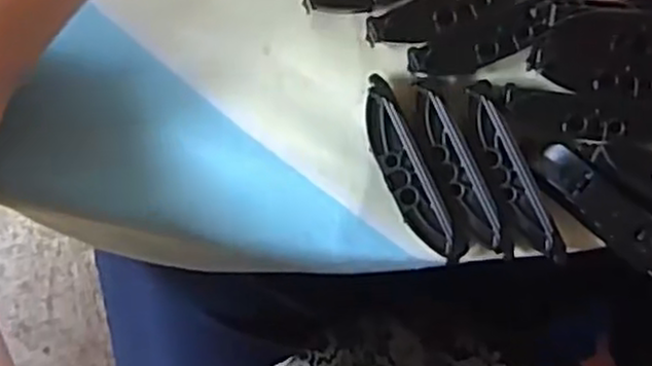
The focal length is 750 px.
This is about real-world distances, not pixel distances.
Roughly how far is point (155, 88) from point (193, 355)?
17.7 centimetres

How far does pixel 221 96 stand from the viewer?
320 millimetres

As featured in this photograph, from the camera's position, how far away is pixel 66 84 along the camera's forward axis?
32.0cm

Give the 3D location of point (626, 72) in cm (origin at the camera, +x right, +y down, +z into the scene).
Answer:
(12.2, -4.5, 29.1)

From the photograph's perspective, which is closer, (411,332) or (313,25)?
(313,25)

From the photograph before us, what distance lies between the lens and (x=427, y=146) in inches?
11.76

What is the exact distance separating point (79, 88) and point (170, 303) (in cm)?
14.4

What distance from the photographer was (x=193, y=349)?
0.432m

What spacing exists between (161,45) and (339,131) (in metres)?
0.082

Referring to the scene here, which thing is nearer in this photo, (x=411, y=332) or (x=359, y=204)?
(x=359, y=204)

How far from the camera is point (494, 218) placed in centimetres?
29.5

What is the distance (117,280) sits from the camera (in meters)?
0.437

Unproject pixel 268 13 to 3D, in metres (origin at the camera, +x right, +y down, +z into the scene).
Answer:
(-0.024, -0.072, 0.322)

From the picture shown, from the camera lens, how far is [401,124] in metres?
0.300

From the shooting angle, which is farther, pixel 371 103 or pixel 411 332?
pixel 411 332

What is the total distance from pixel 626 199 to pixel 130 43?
0.213 metres

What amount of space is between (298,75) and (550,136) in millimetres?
109

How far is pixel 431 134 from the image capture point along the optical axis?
300 millimetres

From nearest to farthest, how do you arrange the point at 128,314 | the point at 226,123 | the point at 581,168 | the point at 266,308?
the point at 581,168 < the point at 226,123 < the point at 266,308 < the point at 128,314

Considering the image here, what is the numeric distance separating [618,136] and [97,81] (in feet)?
0.704

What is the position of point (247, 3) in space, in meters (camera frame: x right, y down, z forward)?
(-0.033, -0.076, 0.322)

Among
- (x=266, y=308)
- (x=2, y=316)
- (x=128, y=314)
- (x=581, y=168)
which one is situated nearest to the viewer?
(x=581, y=168)

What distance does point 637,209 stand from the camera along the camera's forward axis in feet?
0.953
